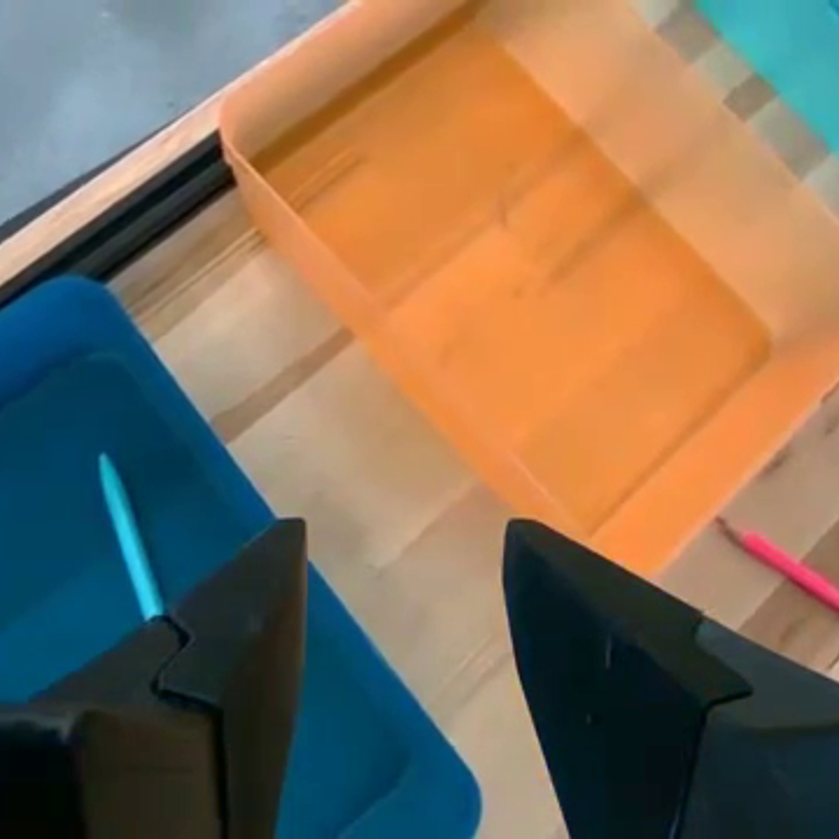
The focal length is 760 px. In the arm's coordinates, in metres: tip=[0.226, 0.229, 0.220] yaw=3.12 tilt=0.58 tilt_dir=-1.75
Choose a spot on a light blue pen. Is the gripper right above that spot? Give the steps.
Light blue pen: pixel (120, 509)
Spot straight below the gripper: (321, 586)
Offset right in the image ~ -0.089 m
Offset up in the image ~ 0.032 m
Image right, in the arm's axes = (cos(yaw), sin(yaw)) = (cos(3.12), sin(3.12)) = (-1.000, 0.022)
Image up, in the arm's axes = (-sin(yaw), cos(yaw)) = (-0.022, -1.000)
Move = offset right * image right + offset up * image up = -0.089 * (-1.000, 0.022) + 0.032 * (-0.022, -1.000) = (0.088, -0.034) m
Goal = tip + move = (0.226, 0.229) + (0.088, -0.034) = (0.314, 0.195) m
Distance to move = sqrt(0.088**2 + (-0.034)**2) = 0.094 m
Lined up (within 0.02 m)? 0.094 >= 0.02, so no
